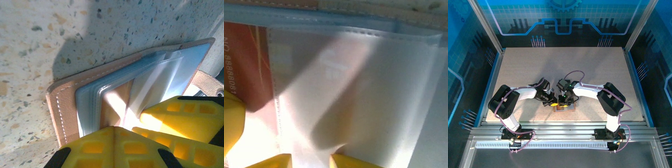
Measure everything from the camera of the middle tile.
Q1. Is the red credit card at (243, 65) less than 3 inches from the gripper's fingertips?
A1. Yep

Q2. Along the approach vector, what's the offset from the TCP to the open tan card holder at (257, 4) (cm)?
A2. 1.6 centimetres in the pointing direction.

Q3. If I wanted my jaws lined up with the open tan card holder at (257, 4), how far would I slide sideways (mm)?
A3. That's 20 millimetres left.

